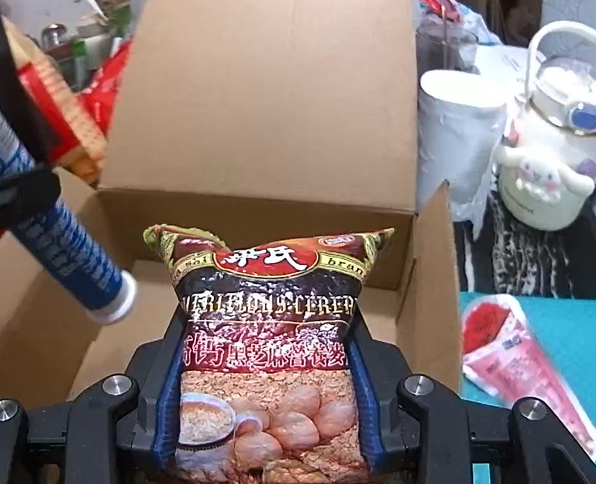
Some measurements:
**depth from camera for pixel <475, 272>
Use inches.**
12.7 inches or so.

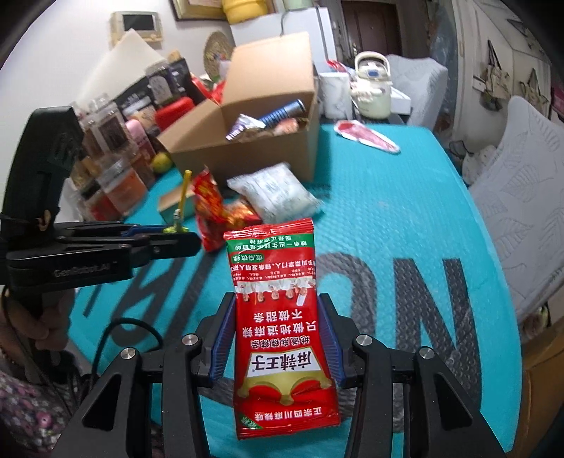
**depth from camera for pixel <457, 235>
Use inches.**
7.7 inches or so.

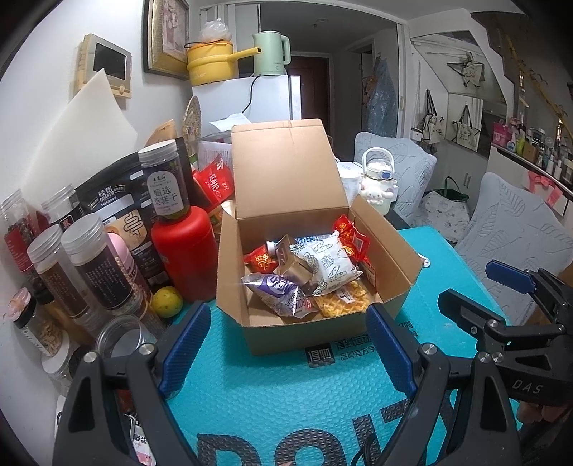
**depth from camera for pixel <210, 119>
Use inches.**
34.3 inches or so.

